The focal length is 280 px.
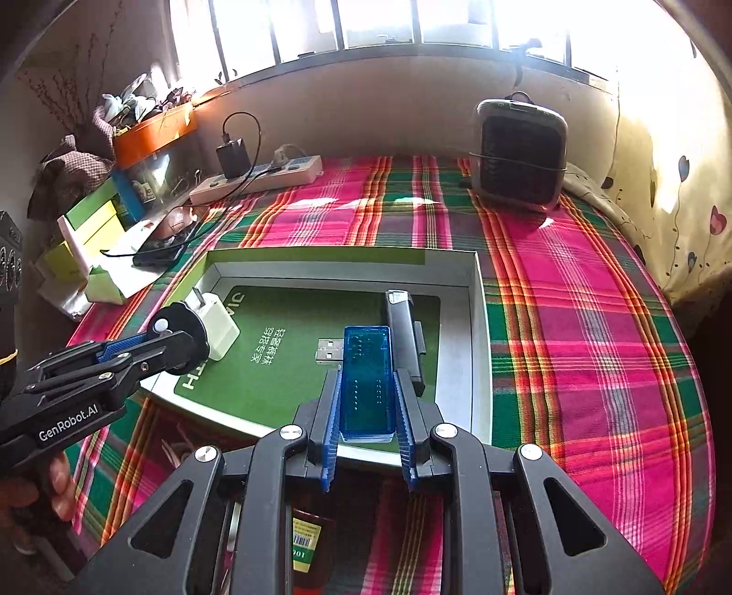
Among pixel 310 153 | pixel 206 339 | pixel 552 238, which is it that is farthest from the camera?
pixel 310 153

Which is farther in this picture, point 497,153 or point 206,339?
point 497,153

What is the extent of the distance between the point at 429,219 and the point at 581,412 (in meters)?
0.239

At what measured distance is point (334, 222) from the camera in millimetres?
305

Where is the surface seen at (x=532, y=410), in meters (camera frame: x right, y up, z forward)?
(0.102, -0.063, 0.140)

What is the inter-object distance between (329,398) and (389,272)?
0.137 meters

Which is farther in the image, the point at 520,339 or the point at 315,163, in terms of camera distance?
the point at 315,163

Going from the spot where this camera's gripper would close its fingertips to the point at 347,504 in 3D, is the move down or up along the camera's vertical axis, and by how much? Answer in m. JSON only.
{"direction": "down", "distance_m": 0.067}

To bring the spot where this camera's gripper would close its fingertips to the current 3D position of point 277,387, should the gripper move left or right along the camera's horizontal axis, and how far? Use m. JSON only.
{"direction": "left", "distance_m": 0.057}

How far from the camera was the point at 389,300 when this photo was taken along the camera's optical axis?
0.175 m

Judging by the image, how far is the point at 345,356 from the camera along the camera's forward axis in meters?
0.125

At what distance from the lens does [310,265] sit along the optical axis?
228 mm

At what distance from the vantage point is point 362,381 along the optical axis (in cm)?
11.6

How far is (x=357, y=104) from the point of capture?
42.4cm

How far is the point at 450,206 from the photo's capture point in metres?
0.309

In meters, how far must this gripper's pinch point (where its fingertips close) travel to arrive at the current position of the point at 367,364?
0.014

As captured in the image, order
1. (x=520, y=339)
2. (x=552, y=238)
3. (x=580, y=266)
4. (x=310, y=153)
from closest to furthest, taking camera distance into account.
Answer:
(x=520, y=339)
(x=580, y=266)
(x=552, y=238)
(x=310, y=153)

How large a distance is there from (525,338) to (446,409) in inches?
3.22

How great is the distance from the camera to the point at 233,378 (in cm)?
18.0

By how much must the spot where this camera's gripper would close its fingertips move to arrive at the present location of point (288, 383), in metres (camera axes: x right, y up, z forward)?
(-0.050, -0.013, 0.045)

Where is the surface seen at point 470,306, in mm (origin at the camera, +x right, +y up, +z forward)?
(78, 1, 198)

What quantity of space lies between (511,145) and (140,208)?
74.1 centimetres

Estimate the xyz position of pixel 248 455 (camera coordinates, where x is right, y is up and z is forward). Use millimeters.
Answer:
(-34, -44, 70)

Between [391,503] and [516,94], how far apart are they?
42.6 centimetres

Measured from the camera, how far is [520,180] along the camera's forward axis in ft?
0.868

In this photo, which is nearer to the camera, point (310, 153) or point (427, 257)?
point (427, 257)

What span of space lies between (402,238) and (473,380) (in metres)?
0.163
